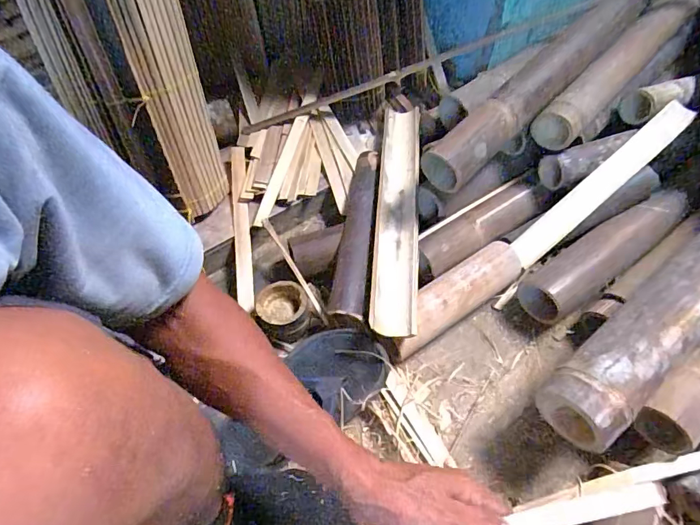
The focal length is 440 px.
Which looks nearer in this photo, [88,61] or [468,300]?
[88,61]

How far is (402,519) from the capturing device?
0.346 m

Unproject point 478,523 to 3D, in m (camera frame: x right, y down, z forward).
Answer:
(0.099, 0.202, 0.357)

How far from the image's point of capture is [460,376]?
65.7cm

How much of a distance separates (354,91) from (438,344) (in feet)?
1.564

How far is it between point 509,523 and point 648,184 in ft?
1.992

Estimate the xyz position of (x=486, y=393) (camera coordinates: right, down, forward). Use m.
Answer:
(0.192, 0.184, 0.643)

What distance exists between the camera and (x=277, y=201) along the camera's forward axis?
0.748 meters

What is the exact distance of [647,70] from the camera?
2.695 feet

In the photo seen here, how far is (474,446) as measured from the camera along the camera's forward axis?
2.001ft

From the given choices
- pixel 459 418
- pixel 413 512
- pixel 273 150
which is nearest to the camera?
pixel 413 512

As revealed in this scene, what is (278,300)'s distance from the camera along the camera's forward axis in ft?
2.226

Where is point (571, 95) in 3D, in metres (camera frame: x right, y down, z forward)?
(0.354, -0.269, 0.714)

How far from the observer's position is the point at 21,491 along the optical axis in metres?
0.124

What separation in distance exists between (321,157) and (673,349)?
591 mm

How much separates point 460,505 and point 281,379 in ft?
0.563

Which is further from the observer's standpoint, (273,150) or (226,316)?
(273,150)

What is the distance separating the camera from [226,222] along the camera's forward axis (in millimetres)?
738

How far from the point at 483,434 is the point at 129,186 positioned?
552 mm

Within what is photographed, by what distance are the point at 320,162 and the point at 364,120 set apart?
136 millimetres

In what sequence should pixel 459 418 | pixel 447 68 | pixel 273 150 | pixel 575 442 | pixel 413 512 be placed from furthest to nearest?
pixel 447 68 > pixel 273 150 > pixel 459 418 > pixel 575 442 > pixel 413 512

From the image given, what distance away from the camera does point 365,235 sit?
723 millimetres

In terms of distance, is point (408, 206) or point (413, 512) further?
point (408, 206)
